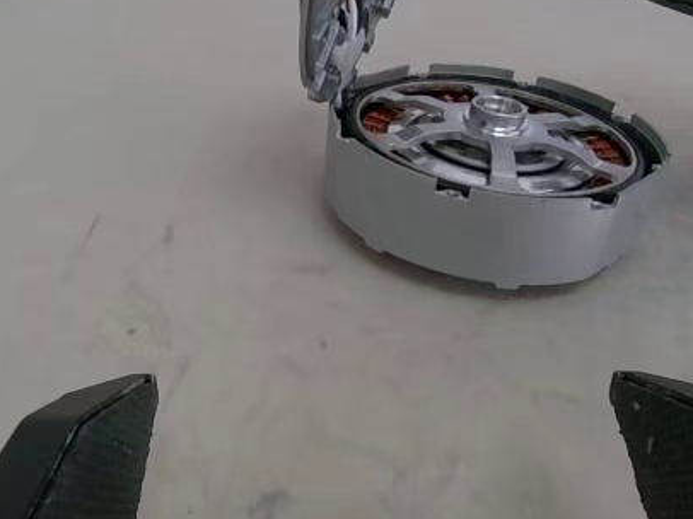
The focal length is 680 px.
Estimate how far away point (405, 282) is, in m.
0.178
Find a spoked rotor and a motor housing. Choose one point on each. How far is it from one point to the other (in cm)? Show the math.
Spoked rotor: at (541, 145), depth: about 18.9 cm
Motor housing: at (448, 221), depth: about 17.3 cm
Difference in the image plane: about 3.8 cm
Depth difference = 18.9 - 17.3 = 1.6 cm
Straight-line distance = sqrt(difference in the image plane^2 + depth difference^2) = sqrt(3.8^2 + 1.6^2) = 4.1 cm
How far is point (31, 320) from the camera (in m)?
0.156
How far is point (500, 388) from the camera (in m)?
0.148
